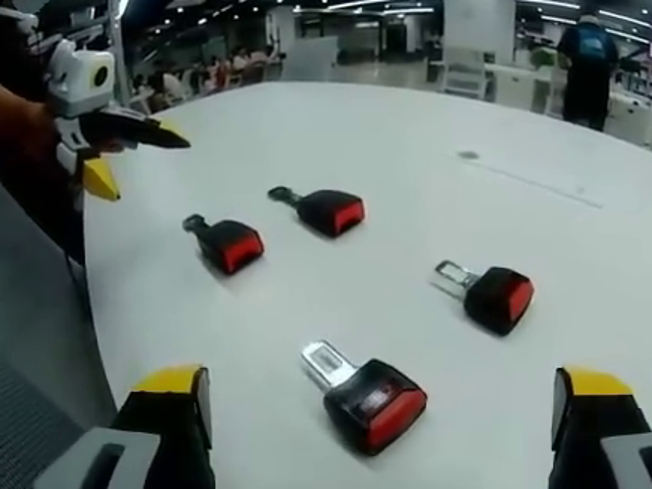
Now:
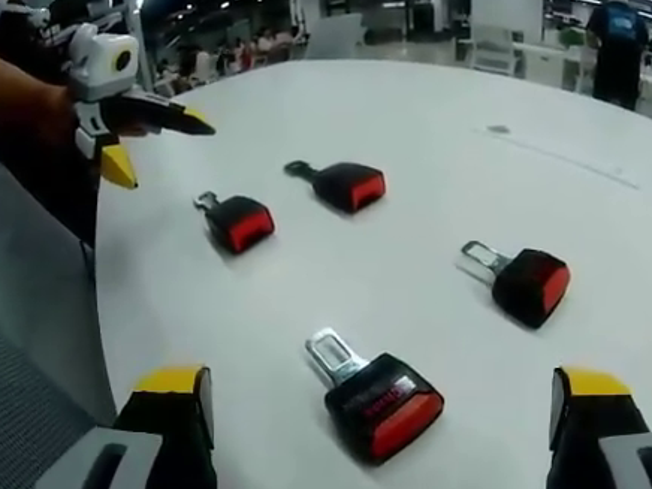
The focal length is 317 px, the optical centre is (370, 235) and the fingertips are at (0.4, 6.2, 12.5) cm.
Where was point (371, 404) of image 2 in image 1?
[366, 400]
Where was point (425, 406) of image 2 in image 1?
[411, 401]
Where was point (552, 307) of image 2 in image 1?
[518, 317]
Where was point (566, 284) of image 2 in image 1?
[530, 297]
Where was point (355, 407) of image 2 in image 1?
[351, 404]
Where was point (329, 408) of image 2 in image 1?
[327, 407]
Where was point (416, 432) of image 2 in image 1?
[405, 425]
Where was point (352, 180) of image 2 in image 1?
[334, 206]
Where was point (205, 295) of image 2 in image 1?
[200, 313]
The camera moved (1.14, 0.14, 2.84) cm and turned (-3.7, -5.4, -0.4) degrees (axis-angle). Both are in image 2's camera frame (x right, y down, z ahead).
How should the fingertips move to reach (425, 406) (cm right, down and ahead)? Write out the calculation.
In image 1: (411, 401)
Lens distortion: large, but it has little effect on this depth
Without the rotation = (411, 401) rotated by (3.7, 5.4, 0.4) degrees = (439, 379)
Disparity in y = 379 − 406 = -27 px
Pixels from centre = 379 − 235 = 144 px
Depth = (focal length × move down − pixels from centre × move ahead) / disparity = (317 × 0.14 − 144 × 2.84) / (-27) = (44.38 − 408.96) / (-27) = -364.58 / (-27) = 13.5 cm
Right of the camera ≈ 2.6 cm
Down from the camera ≈ 8.2 cm
From the fingertips = (right, down, depth) − fingertips = (2.6, 8.2, 13.5) − (0.4, 6.2, 12.5) = (2.2, 2.0, 1.0) cm
Between the fingers? no
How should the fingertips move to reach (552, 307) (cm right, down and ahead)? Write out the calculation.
In image 1: (518, 317)
Lens distortion: too large to triangulate
Depth ≈ 18.9 cm
Right of the camera ≈ 12.6 cm
Down from the camera ≈ 5.0 cm
From the fingertips = (right, down, depth) − fingertips = (12.6, 5.0, 18.9) − (0.4, 6.2, 12.5) = (12.2, -1.2, 6.4) cm
Between the fingers? no
